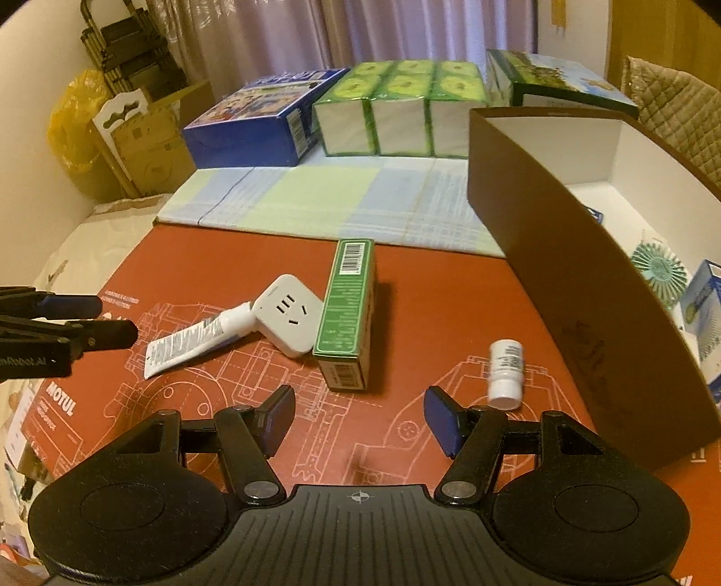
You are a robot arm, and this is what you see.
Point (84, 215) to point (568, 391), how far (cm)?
About 186.2 cm.
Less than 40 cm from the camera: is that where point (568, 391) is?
Yes.
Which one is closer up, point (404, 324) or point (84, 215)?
Point (404, 324).
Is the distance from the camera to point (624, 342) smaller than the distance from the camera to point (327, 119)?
Yes.
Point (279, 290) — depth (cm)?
About 26.2 cm.
